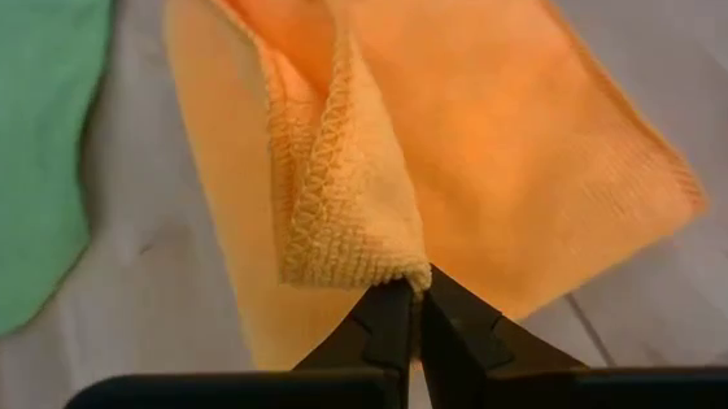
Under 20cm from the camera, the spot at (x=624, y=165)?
Yes.
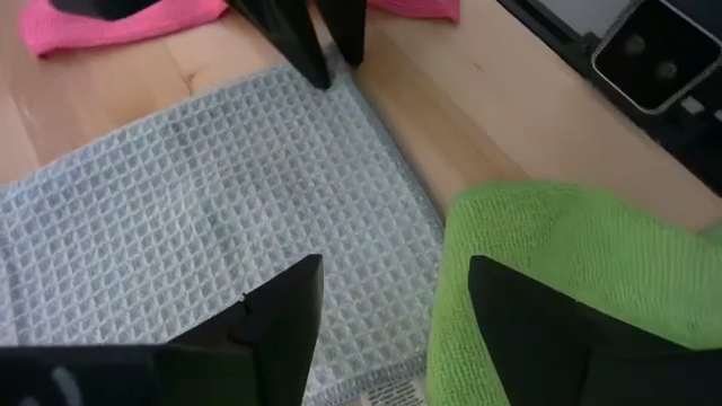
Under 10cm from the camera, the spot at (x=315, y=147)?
No.
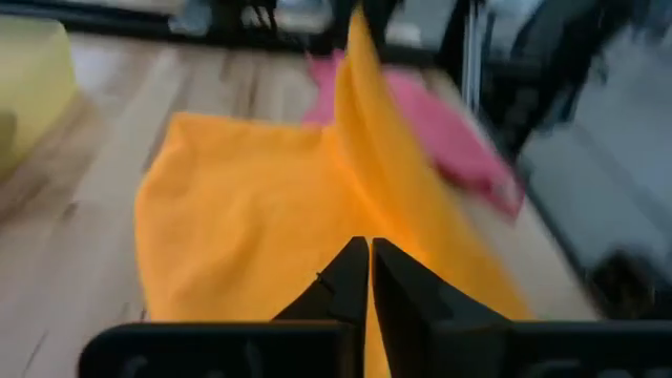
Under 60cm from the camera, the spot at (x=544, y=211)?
Yes.
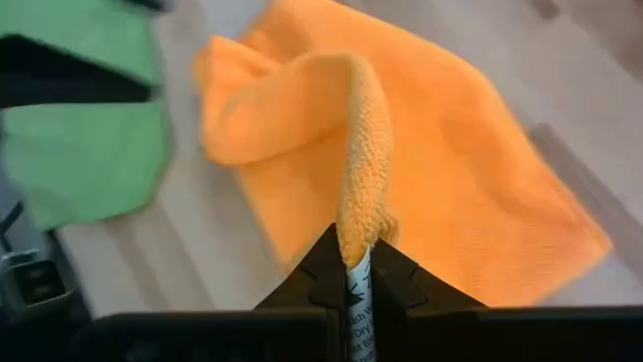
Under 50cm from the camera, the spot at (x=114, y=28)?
Yes.
